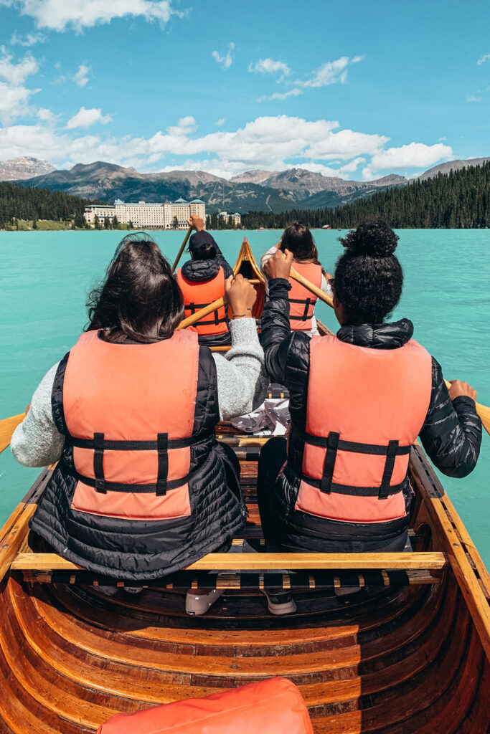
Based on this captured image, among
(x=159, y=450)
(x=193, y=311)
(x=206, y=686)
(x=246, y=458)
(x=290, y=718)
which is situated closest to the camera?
(x=290, y=718)

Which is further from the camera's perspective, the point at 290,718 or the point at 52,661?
the point at 52,661

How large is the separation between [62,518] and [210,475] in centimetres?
71

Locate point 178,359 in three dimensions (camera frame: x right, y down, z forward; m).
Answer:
(-0.27, -0.03, 1.87)

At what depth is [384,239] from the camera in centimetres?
200

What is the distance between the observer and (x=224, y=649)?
97.7 inches

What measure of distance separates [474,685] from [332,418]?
4.31 feet

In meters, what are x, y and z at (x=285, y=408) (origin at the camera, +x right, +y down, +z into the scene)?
(0.45, 0.46, 5.18)

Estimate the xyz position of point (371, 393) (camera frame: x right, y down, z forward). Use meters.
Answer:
(0.53, 0.11, 1.95)

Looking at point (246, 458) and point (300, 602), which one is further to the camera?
point (246, 458)

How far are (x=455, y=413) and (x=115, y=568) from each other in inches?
65.0

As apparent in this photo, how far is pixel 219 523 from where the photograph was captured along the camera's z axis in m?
2.22

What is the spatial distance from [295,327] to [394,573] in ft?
12.3

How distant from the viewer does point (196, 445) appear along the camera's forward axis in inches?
80.7

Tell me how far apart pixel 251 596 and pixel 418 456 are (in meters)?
1.50

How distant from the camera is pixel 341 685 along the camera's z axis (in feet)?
7.54

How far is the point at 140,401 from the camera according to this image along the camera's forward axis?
1835 millimetres

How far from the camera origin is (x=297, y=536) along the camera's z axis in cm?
226

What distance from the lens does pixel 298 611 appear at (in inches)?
106

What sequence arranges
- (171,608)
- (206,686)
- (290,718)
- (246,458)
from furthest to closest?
1. (246,458)
2. (171,608)
3. (206,686)
4. (290,718)

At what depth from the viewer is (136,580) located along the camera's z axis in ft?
6.57

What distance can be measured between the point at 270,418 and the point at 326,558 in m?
2.74
